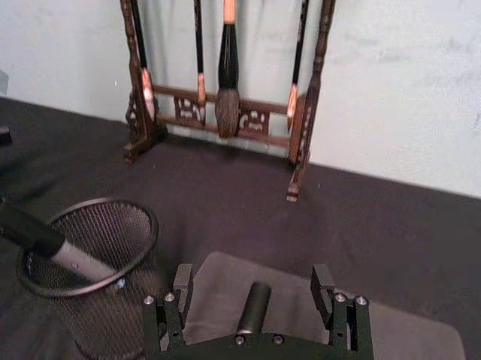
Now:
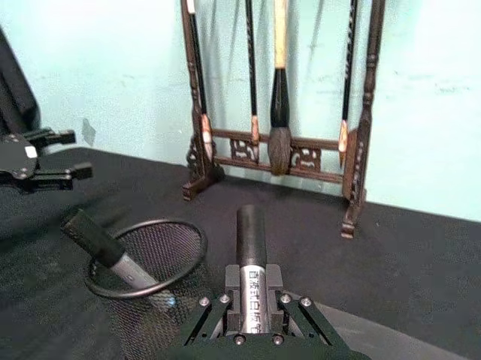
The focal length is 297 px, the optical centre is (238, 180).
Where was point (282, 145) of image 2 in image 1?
[231, 108]
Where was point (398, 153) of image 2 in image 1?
[342, 118]
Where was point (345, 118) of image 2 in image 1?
[295, 83]
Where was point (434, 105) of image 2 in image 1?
[377, 73]
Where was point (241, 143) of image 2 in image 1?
[186, 102]
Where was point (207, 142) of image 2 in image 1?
[148, 100]
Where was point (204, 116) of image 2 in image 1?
[144, 70]
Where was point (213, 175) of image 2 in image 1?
[156, 135]
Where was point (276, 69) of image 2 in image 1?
[226, 23]
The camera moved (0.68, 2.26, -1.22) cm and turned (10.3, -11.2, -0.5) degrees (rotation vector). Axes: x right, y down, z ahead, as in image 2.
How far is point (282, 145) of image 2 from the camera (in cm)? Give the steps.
Same point in image 1: (231, 108)
Lens distortion: small
Without the rotation = (231, 108) rotated by (-10.3, 11.2, 0.5) degrees = (290, 162)
Shift in y = 162 - 145 = 17 px
Pixels from centre = 162 - 180 = -18 px
Depth = (focal length · move down - pixels from centre · move ahead) / shift = (297 · 2.26 - (-18) · (-1.22)) / 17 = (671.22 - 21.96) / 17 = 649.26 / 17 = 38.2 cm
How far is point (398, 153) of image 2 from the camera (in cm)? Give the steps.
Same point in image 1: (342, 118)
Lens distortion: small
Without the rotation = (342, 118) rotated by (-10.3, 11.2, 0.5) degrees = (410, 170)
Shift in y = 170 - 153 = 17 px
Pixels from centre = 170 - 180 = -10 px
Depth = (focal length · move down - pixels from centre · move ahead) / shift = (297 · 2.26 - (-10) · (-1.22)) / 17 = (671.22 - 12.2) / 17 = 659.02 / 17 = 38.8 cm
